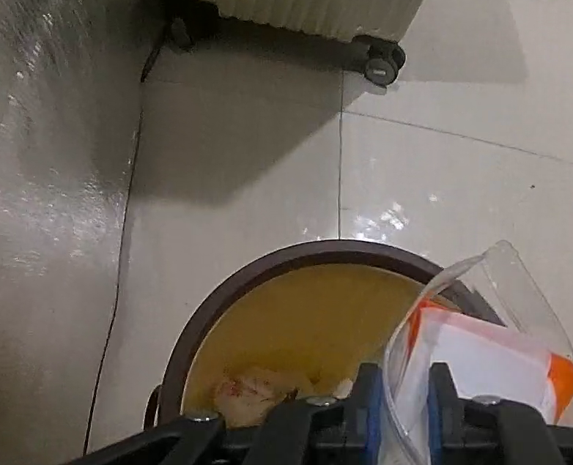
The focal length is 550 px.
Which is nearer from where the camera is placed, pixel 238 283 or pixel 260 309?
pixel 238 283

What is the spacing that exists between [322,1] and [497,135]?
35.6 centimetres

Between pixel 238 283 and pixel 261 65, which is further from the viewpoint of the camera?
pixel 261 65

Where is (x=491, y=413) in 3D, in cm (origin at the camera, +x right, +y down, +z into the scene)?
(3.8, 3.5, 9.5)

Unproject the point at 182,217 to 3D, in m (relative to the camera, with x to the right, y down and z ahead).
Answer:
(-0.125, -0.018, 0.650)

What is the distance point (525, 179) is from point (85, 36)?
671 millimetres

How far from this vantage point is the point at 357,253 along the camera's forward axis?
362 mm

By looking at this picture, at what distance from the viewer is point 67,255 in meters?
0.435

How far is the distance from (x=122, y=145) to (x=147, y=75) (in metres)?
0.176

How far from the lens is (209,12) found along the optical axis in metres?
0.744

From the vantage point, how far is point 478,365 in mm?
140

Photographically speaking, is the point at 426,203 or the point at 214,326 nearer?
the point at 214,326

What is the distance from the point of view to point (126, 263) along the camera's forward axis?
0.609 m

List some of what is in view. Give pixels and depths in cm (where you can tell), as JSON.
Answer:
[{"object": "trash bin", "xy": [231, 294], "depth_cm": 33.0}, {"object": "clear plastic bag", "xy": [483, 338]}, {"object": "tiled floor", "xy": [553, 155], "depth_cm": 83.6}]

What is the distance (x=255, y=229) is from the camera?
66.2 centimetres

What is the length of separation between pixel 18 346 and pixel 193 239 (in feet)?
1.068

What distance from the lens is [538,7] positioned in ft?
3.515

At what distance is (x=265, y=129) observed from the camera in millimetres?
736
